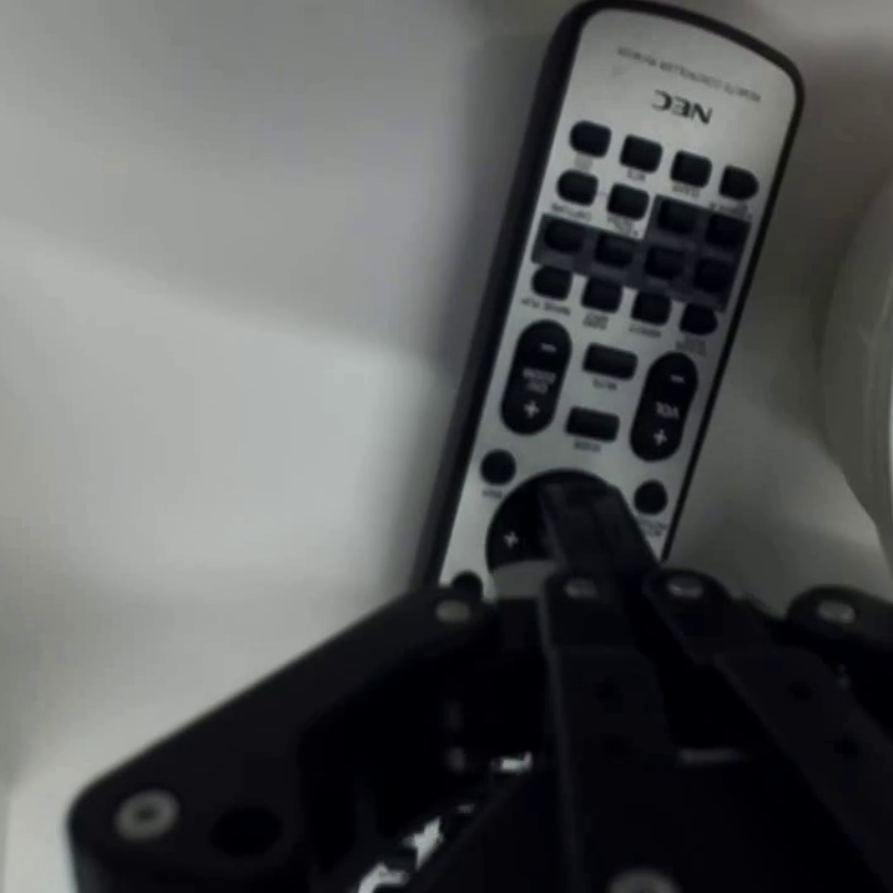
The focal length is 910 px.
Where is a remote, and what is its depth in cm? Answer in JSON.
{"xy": [631, 339], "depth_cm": 17.6}
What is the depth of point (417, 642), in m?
0.112
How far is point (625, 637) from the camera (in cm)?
11.2
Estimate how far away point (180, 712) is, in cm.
19.4
